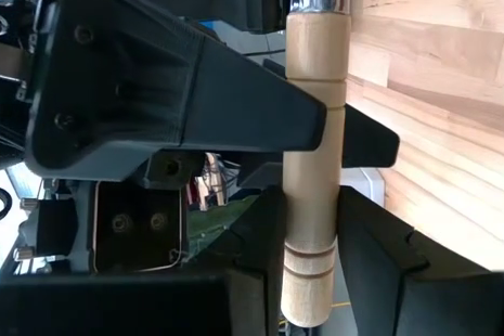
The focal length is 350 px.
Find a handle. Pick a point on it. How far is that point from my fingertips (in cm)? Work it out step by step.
Where the fingertips would meet: pixel (311, 205), depth ≈ 11.0 cm
Handle: pixel (318, 31), depth ≈ 8.7 cm
Forward = object depth − fingertip depth = 8.7 − 11.0 = -2.3 cm
Right of the fingertips ≈ 0.0 cm
Down from the fingertips ≈ -4.7 cm
Straight-line distance = √(forward² + right² + down²) = √((-2.3)² + 0.0² + (-4.7)²) = 5.2 cm
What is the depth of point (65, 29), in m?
0.091
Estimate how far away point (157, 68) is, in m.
0.098
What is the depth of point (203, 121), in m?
0.092
